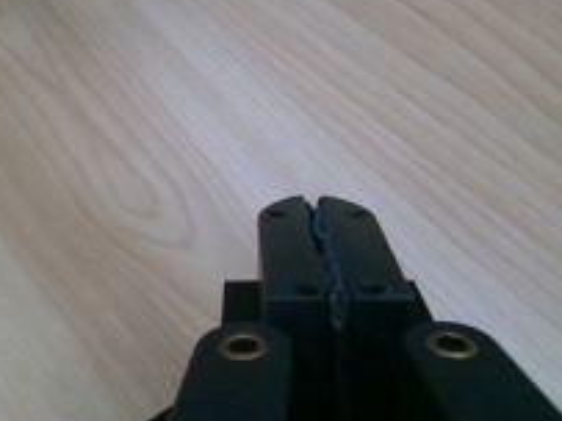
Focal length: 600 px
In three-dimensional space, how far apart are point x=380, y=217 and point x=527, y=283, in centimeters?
About 4.3 centimeters.
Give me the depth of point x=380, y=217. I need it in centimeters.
About 17.1 centimeters.
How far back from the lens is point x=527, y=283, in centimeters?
About 16.4 centimeters.
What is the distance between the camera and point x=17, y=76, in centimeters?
About 18.7 centimeters.
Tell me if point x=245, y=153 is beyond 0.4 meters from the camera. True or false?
False.
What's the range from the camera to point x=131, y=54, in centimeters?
About 19.6 centimeters.
